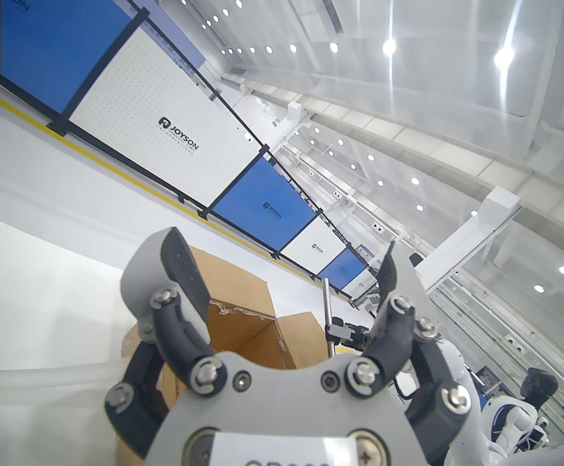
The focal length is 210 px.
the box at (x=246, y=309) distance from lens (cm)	51
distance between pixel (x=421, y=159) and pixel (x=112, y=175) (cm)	904
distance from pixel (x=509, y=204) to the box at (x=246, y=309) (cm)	761
